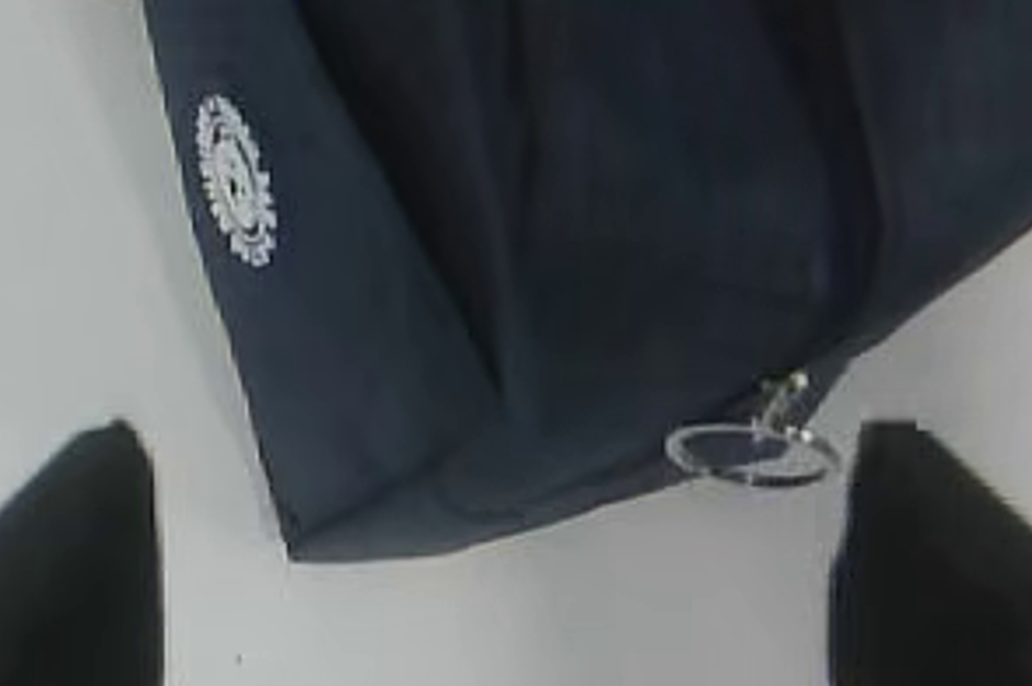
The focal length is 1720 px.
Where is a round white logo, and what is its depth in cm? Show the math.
Position in the image: (239, 194)
Endpoints: (208, 100), (262, 263)
Size in the image = sqrt((262 - 208)^2 + (263 - 100)^2) = 172 px
Real size: about 3.3 cm
Distance from the camera = focal length * real size / size in the image = 1720 * 3.3 / 172 = 33.0 cm
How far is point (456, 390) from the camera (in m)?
0.27
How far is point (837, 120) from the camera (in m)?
0.24
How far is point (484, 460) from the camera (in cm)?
27.3
